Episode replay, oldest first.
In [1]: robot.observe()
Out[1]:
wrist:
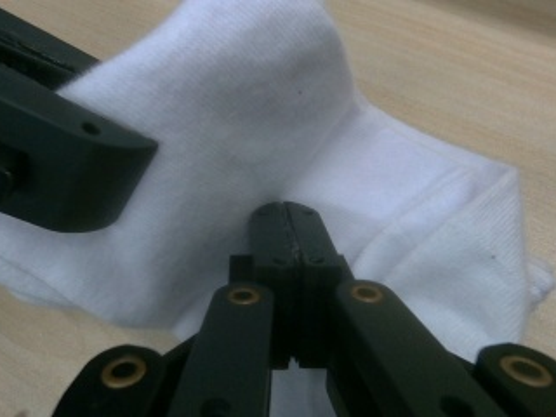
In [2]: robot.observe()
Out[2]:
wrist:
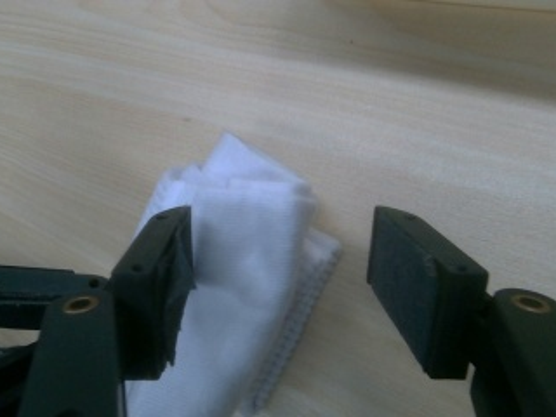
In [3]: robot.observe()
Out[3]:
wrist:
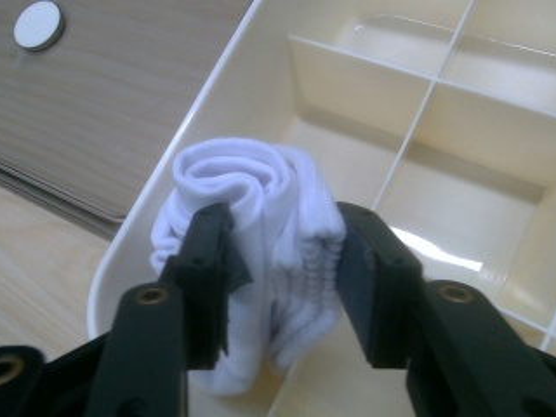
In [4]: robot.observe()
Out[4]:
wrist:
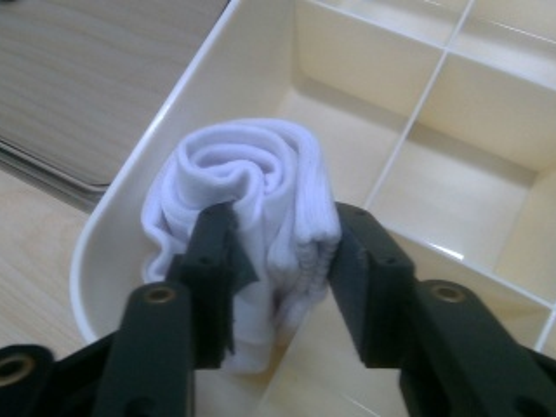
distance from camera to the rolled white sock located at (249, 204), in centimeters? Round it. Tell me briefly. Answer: The depth is 9 cm.
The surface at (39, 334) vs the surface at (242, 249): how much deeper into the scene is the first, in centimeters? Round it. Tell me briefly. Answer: 8 cm.
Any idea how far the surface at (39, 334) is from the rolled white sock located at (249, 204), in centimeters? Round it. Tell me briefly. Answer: 15 cm
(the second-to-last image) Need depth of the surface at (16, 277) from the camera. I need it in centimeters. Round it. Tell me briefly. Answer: The camera is 20 cm from the surface at (16, 277).
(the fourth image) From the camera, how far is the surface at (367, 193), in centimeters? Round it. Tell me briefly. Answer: The camera is 17 cm from the surface at (367, 193).
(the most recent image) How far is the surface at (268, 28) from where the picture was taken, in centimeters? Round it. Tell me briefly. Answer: Maybe 14 cm.
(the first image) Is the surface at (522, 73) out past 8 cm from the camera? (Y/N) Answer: Y.
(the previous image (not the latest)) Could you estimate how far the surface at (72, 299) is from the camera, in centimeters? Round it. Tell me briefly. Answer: It's about 19 cm away.
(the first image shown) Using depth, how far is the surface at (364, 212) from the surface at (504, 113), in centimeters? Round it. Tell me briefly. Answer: The distance is about 6 cm.
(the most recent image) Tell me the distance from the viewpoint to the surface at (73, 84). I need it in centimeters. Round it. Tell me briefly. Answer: 19 cm or so.
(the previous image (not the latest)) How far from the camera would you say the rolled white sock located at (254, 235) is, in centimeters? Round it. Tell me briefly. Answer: 9 cm, roughly.
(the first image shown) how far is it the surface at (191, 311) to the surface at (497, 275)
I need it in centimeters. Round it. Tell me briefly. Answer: ~7 cm
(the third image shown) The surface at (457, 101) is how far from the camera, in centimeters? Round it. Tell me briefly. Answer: Roughly 14 cm.
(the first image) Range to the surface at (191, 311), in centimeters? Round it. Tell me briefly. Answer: Depth: 10 cm.
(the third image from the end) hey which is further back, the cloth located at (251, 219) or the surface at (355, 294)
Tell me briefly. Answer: Probably the surface at (355, 294).
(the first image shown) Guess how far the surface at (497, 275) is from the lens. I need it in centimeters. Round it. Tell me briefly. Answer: Looks like 9 cm.
